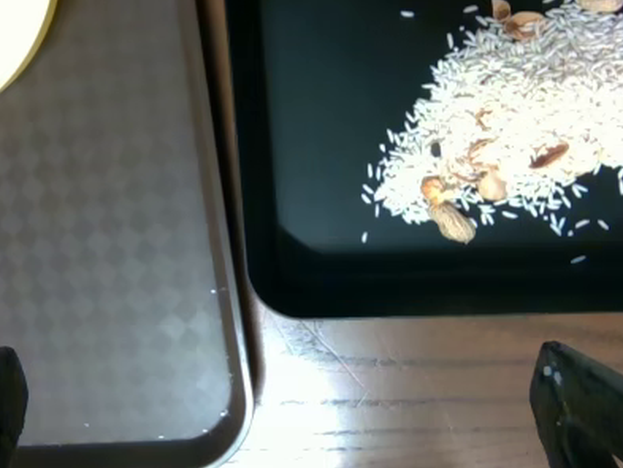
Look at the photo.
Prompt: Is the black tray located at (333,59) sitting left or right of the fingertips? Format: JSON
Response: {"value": "right"}

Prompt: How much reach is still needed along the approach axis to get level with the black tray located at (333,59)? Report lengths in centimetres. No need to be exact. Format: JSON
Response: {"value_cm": 20}

